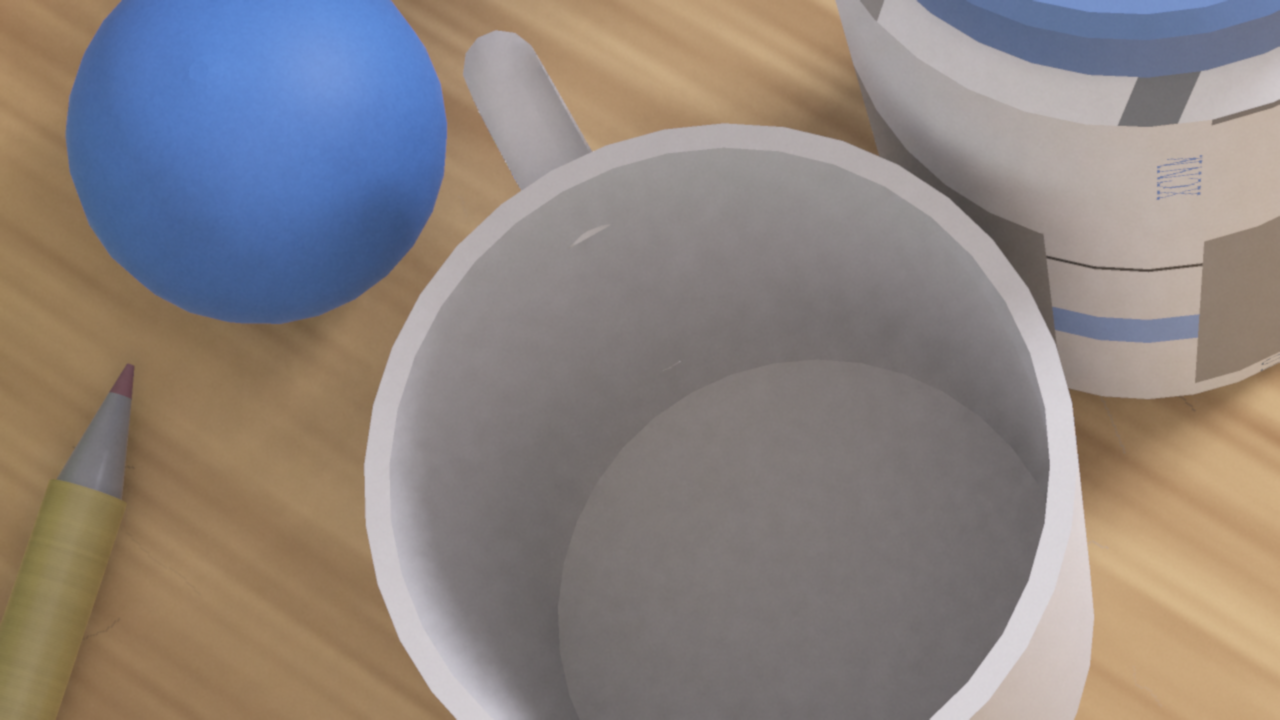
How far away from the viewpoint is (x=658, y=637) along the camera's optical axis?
42.7 centimetres

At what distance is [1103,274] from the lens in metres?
0.36

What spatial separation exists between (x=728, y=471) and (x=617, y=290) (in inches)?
2.39

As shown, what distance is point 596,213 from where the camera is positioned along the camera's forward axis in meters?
0.35

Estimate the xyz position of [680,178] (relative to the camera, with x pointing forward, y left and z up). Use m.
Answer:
(0.348, -0.005, 0.022)

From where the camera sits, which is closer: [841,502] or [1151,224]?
[1151,224]

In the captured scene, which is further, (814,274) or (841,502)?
(841,502)

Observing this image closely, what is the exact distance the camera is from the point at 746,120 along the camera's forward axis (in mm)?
449

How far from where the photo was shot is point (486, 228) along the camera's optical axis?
1.116ft

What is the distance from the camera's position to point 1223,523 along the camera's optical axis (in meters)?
0.42

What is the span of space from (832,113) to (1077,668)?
0.10 metres

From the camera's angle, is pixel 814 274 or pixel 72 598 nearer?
pixel 814 274

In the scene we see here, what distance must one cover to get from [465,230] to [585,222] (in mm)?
103

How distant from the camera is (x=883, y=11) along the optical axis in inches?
12.27

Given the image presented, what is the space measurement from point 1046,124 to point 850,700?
13.4 cm

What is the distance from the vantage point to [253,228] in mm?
408

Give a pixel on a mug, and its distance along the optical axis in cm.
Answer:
[725, 440], 43.3 cm

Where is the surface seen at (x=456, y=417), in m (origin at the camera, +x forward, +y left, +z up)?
(0.360, 0.023, -0.007)
